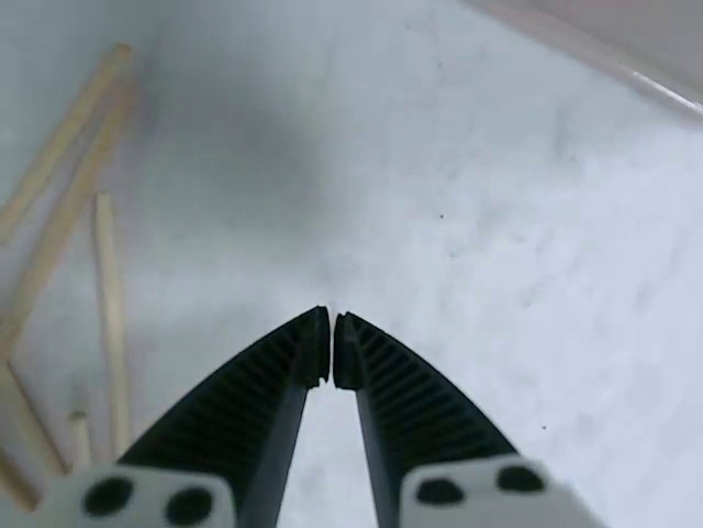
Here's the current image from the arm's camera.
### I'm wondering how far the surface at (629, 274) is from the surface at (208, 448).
Straight line: 13.4 centimeters.

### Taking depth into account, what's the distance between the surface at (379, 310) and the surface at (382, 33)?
The distance is about 8.3 centimeters.

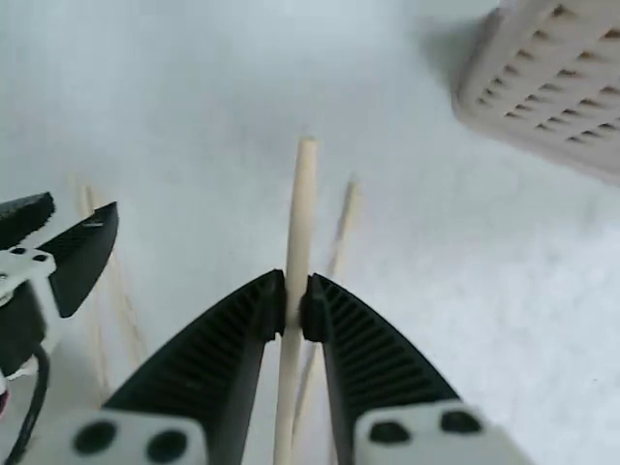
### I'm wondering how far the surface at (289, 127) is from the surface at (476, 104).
Straight line: 10.7 centimeters.

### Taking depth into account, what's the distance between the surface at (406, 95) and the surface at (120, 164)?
The distance is about 18.8 centimeters.

